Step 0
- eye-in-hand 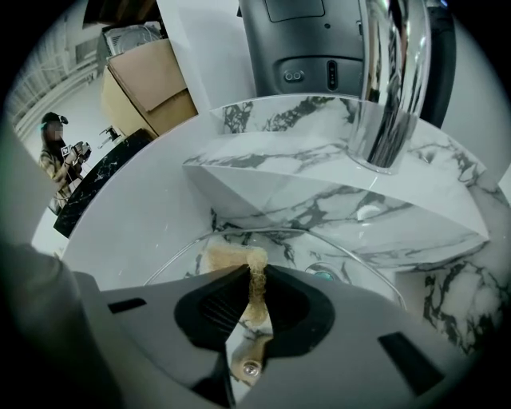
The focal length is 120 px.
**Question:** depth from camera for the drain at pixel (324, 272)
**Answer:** 13.9 centimetres.

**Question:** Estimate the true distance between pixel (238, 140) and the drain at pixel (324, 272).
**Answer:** 20.3 centimetres.

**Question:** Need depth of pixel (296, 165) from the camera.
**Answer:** 8.3 centimetres.

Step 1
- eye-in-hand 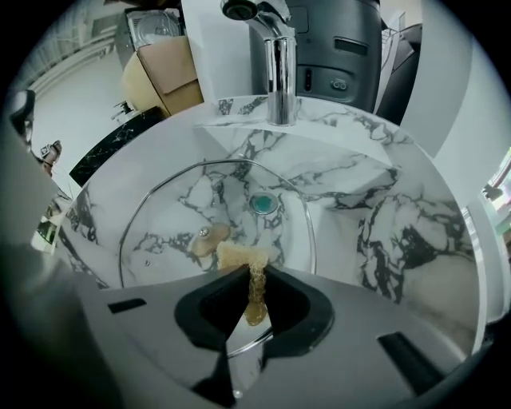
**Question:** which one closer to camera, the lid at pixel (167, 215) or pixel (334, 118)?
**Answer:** Pixel (334, 118).

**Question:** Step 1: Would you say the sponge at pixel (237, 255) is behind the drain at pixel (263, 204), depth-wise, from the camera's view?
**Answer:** No.

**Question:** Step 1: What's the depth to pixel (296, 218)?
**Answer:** 21.6 centimetres.

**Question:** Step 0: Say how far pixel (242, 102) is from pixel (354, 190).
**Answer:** 15.0 centimetres.

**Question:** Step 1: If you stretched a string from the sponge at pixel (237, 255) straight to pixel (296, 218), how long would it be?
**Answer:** 14.4 centimetres.

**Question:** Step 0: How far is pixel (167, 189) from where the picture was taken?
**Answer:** 12.3 centimetres.

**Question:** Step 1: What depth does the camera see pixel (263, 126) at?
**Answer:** 17.5 centimetres.

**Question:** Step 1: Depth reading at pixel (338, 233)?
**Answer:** 18.9 centimetres.

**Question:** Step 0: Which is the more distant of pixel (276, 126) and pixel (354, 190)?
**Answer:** Pixel (276, 126).

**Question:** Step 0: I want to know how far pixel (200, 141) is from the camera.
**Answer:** 14.2 centimetres.

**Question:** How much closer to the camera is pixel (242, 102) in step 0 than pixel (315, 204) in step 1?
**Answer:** 11.0 centimetres.

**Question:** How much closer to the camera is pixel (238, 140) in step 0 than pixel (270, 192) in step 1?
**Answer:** 12.5 centimetres.

